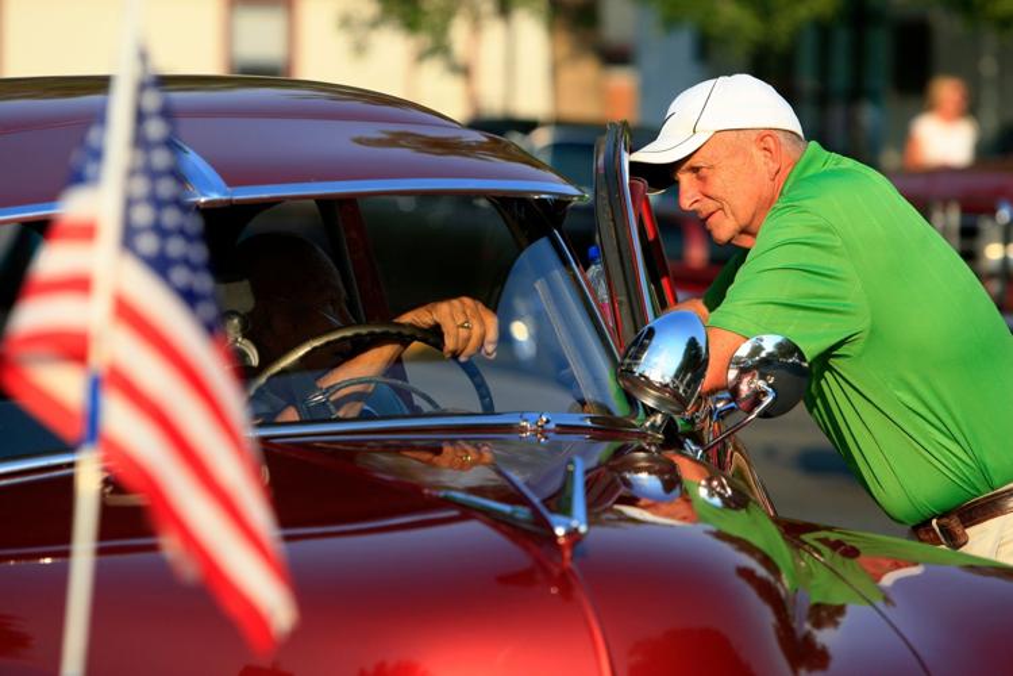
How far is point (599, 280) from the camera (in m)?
7.821
